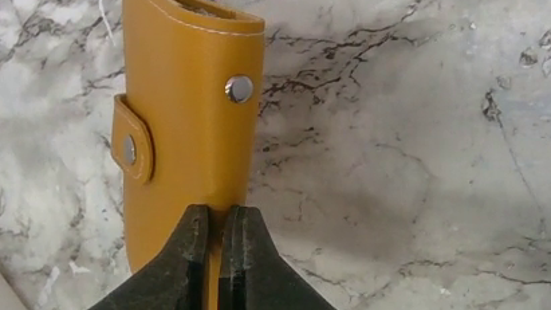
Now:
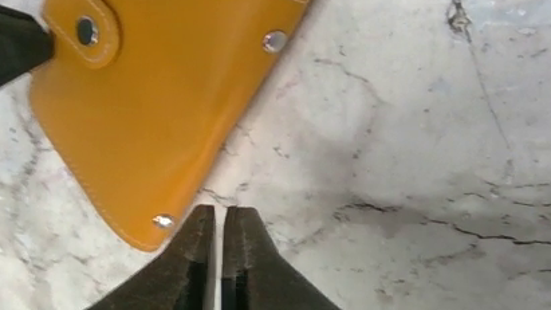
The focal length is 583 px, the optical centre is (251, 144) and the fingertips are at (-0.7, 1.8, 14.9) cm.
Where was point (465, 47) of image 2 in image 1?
[498, 131]
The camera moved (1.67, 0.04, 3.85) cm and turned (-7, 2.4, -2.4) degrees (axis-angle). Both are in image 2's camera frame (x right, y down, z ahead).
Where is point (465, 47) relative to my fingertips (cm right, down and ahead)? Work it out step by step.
Match in image 1: (498, 131)
Lens distortion: small
Corrected for the turn = (498, 131) rotated by (7, -2.4, 2.4) degrees = (474, 70)
Parallax in y = 70 - 47 = 23 px
Pixels from centre = 70 - 144 = -74 px
Depth = (focal length * move down - pixels from centre * move ahead) / parallax = (583 * 0.04 - (-74) * 3.85) / 23 = (23.32 - (-284.9)) / 23 = 308.22 / 23 = 13.4 cm
Right of the camera = (x - centre x) * depth / focal length = (465 - 251) * 13.4 / 583 = 4.9 cm
Down from the camera = (y - centre y) * depth / focal length = (47 - 144) * 13.4 / 583 = -2.2 cm
From the fingertips = (right, down, depth) - fingertips = (4.9, -2.2, 13.4) - (-0.7, 1.8, 14.9) = (5.6, -4.0, -1.5) cm
Would the fingertips close on that exact spot? no
